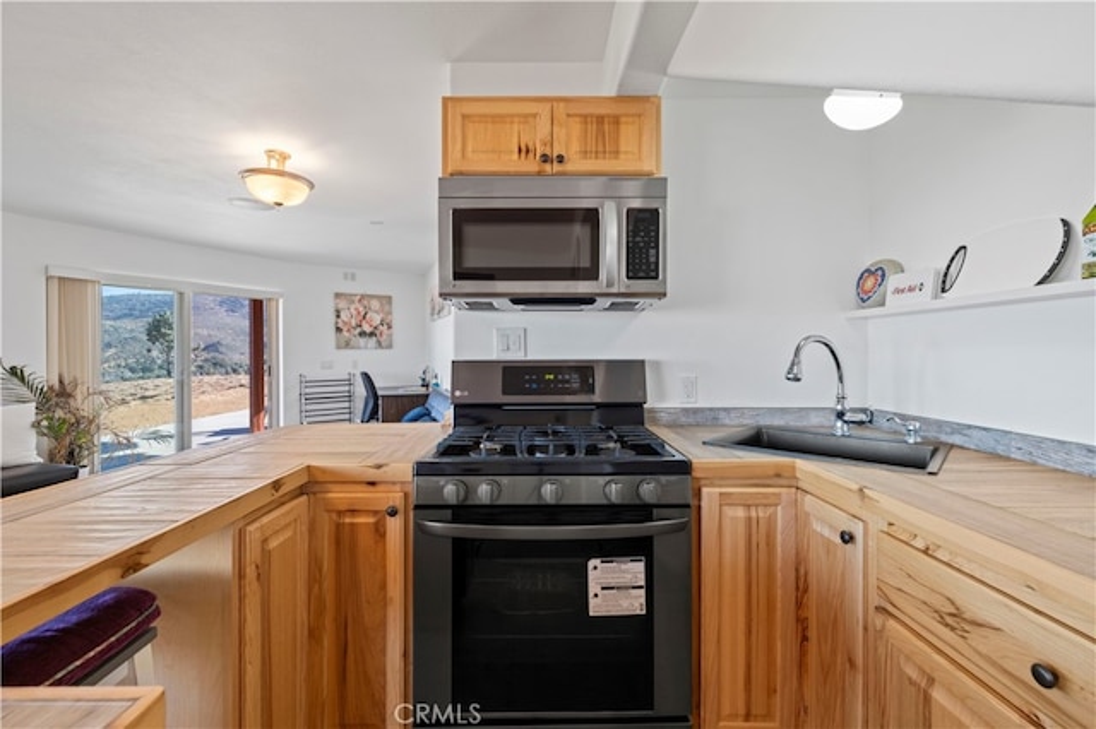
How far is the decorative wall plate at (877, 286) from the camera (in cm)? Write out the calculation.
Edges: (890, 258), (860, 307)
True span: about 21.4 cm
Span in pixels = sqrt((890 - 860)^2 + (307 - 258)^2) = 57 px
Focal length: about 470 px
Distance = focal length * true span / span in pixels = 470 * 21.4 / 57 = 176.5 cm
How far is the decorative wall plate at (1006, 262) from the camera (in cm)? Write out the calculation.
Edges: (942, 272), (1069, 246)
True span: about 37.2 cm
Span in pixels = sqrt((1069 - 942)^2 + (272 - 246)^2) = 130 px
Distance = focal length * true span / span in pixels = 470 * 37.2 / 130 = 134.5 cm
